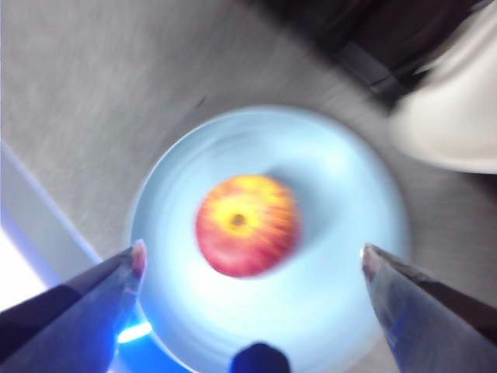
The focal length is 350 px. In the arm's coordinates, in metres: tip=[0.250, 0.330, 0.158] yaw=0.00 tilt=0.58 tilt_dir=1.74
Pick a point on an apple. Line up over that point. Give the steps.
Apple: at (247, 224)
Going straight down, the gripper lands at: (267, 254)
Gap right in the picture ≈ -0.012 m
Gap up in the picture ≈ 0.017 m
Picture right, in the arm's axes = (cos(yaw), sin(yaw)) = (cos(0.00), sin(0.00)) = (1.000, 0.000)
Picture up, in the arm's axes = (-sin(yaw), cos(yaw)) = (0.000, 1.000)
Move = gap right · picture right + gap up · picture up = -0.012 · (1.000, 0.000) + 0.017 · (0.000, 1.000) = (-0.012, 0.017) m
Target = tip + move = (0.250, 0.330) + (-0.012, 0.017) = (0.238, 0.347) m
Length of the move = √((-0.012)² + 0.017²) = 0.021 m
Lined up before the move (within 0.02 m)? 0.021 ≥ 0.02, so no
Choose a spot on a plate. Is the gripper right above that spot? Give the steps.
Plate: at (342, 195)
Going straight down, the gripper lands at: (267, 254)
Gap right in the picture ≈ 0.053 m
Gap up in the picture ≈ 0.044 m
Picture right, in the arm's axes = (cos(yaw), sin(yaw)) = (cos(0.00), sin(0.00)) = (1.000, 0.000)
Picture up, in the arm's axes = (-sin(yaw), cos(yaw)) = (0.000, 1.000)
Move = gap right · picture right + gap up · picture up = 0.053 · (1.000, 0.000) + 0.044 · (0.000, 1.000) = (0.053, 0.044) m
Target = tip + move = (0.250, 0.330) + (0.053, 0.044) = (0.303, 0.374) m
Length of the move = √(0.053² + 0.044²) = 0.069 m
Lined up (within 0.02 m)? 0.069 ≥ 0.02, so no
